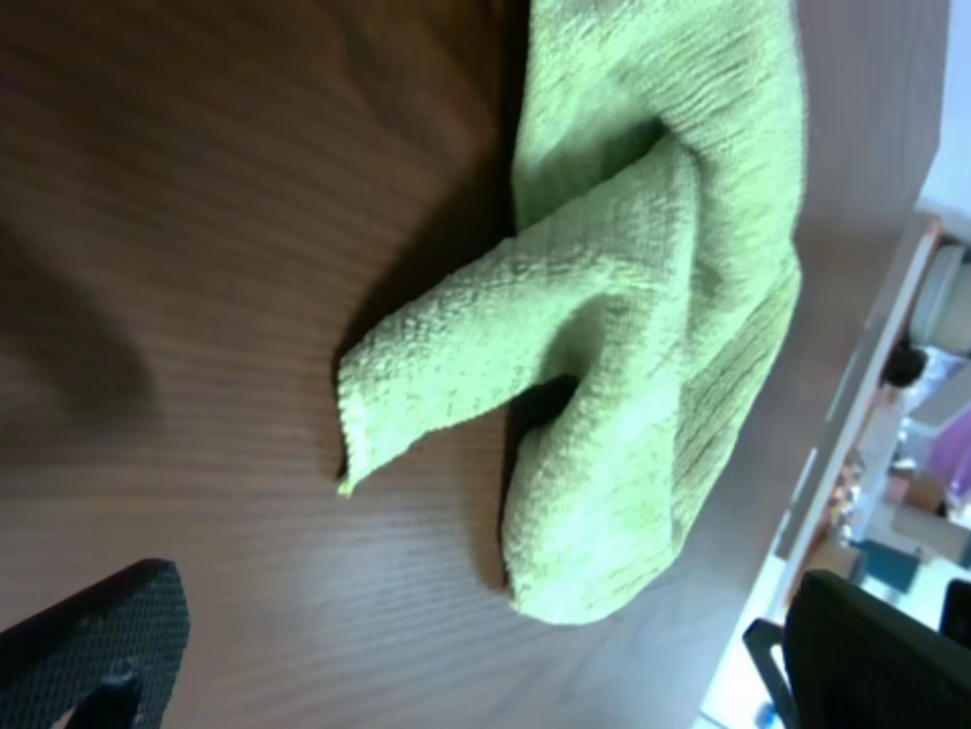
For alignment with the light-green cloth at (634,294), would you move the gripper left or right? Reply in plain English. Right, I think.
How far is the light-green cloth in front of your fingers, counting only the direction they point (m)? Reply in plain English. 0.094m from the fingertips.
To get the light-green cloth straight ahead of the gripper, up or down in its camera view? Reply in plain English. It has to go up to point at the light-green cloth.
